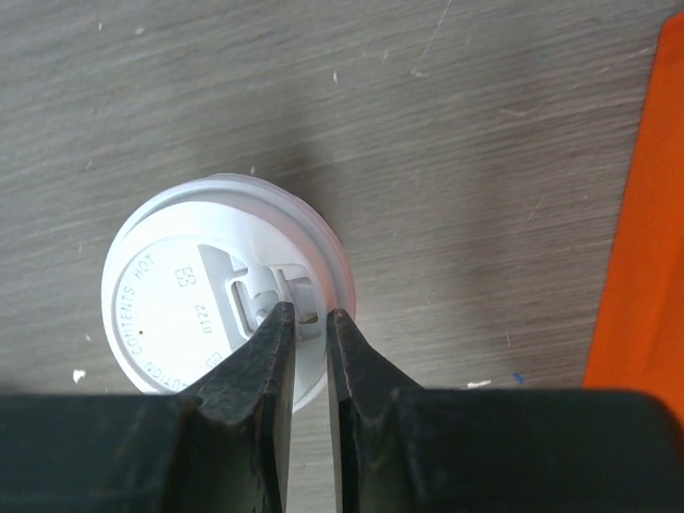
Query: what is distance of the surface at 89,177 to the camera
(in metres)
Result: It's 0.250 m away.
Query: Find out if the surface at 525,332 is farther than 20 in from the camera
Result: No.
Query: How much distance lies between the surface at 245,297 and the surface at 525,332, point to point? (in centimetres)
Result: ~16.0 cm
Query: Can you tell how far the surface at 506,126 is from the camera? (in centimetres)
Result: 22.6 cm, roughly.
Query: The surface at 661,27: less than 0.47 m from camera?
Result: Yes.
